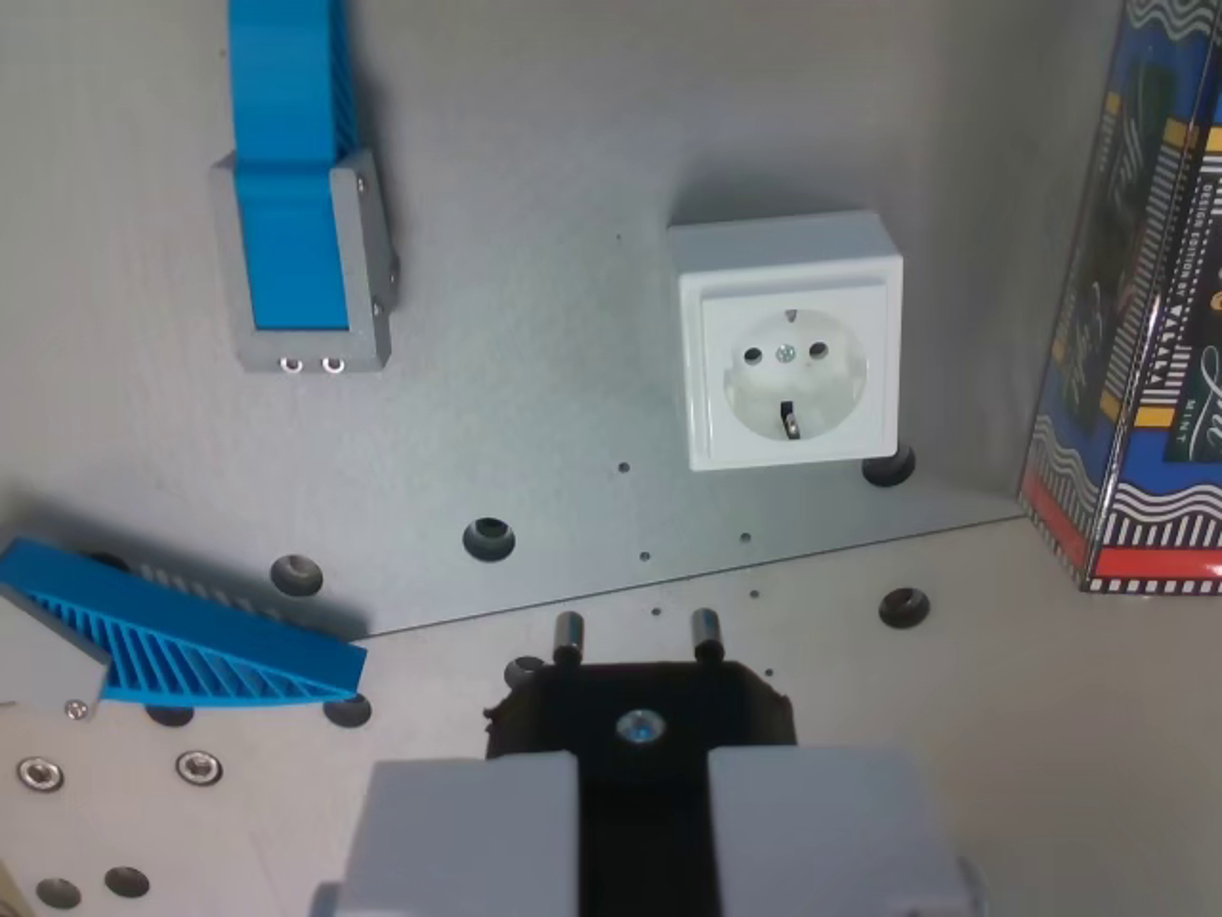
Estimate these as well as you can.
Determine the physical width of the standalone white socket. 0.06 m.
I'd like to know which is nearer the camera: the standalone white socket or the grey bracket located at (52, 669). The standalone white socket.
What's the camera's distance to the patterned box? 0.33 m.
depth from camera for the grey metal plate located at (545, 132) 0.34 m.
